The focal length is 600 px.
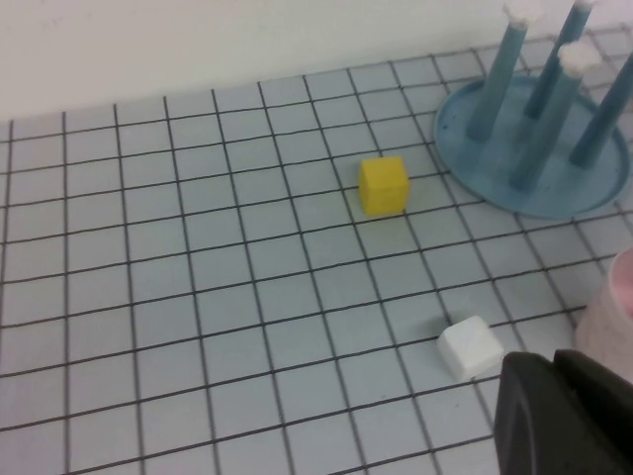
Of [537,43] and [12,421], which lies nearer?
[12,421]

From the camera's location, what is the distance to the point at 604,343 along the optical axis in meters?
0.454

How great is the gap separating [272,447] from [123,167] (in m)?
0.327

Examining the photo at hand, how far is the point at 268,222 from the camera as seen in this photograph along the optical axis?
0.578 metres

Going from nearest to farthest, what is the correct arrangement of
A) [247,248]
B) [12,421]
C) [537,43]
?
1. [12,421]
2. [247,248]
3. [537,43]

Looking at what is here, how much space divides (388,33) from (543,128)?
25.1cm

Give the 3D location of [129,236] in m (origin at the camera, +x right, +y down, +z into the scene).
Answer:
(-0.176, -0.007, 0.559)

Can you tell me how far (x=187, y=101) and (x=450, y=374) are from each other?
41.4cm

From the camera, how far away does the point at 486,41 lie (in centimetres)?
76.1

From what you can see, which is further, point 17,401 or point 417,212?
point 417,212

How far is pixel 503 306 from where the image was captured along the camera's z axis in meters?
0.531

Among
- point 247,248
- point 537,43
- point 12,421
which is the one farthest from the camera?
point 537,43

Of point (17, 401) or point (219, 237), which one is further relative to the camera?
point (219, 237)

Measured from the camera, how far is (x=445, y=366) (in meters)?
0.491

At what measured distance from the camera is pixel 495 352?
0.468m

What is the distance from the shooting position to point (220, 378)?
18.74 inches

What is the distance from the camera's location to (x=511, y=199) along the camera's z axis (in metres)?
0.603

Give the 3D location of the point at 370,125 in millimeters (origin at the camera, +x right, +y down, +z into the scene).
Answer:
(57, -132, 670)

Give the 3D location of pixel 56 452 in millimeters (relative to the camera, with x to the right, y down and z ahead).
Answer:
(-188, 150, 434)

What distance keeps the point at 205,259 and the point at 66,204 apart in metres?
0.151

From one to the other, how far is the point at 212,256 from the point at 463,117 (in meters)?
0.327

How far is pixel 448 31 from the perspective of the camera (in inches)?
28.76

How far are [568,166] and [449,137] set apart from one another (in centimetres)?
12.5
